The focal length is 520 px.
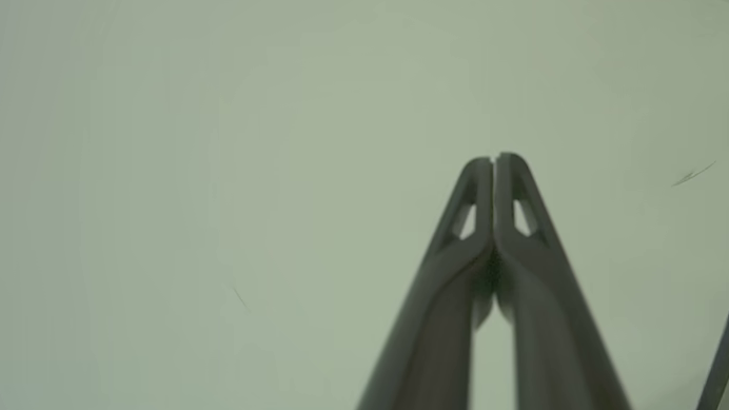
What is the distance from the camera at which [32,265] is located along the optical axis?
2.378 ft

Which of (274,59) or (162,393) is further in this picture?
(162,393)

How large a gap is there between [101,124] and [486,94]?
1.353 ft

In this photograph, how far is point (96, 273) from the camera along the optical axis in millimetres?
733

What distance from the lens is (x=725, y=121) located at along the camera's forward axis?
0.588m

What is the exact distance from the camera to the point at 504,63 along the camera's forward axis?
21.61 inches

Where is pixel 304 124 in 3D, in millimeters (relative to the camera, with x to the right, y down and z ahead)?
(-65, -92, 610)

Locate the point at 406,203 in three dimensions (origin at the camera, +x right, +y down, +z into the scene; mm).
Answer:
(56, -2, 692)

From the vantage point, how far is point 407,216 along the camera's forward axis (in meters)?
0.691

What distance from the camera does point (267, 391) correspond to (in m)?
0.880

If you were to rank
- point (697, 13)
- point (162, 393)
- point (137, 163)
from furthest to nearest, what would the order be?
point (162, 393) → point (137, 163) → point (697, 13)

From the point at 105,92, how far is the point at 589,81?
20.29 inches

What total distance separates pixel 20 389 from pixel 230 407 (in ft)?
0.909

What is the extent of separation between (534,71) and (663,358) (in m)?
0.649

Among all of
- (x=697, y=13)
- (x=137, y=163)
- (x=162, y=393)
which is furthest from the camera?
(x=162, y=393)

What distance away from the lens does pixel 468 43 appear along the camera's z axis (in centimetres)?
53.5

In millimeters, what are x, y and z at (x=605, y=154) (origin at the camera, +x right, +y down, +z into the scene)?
(309, -63, 630)

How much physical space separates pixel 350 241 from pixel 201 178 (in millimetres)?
196

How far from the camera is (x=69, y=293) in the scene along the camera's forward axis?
0.755 m

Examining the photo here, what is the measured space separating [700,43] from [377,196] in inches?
16.82

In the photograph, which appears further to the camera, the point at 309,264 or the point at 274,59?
the point at 309,264

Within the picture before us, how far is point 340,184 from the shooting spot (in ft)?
2.192

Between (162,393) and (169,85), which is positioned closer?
(169,85)
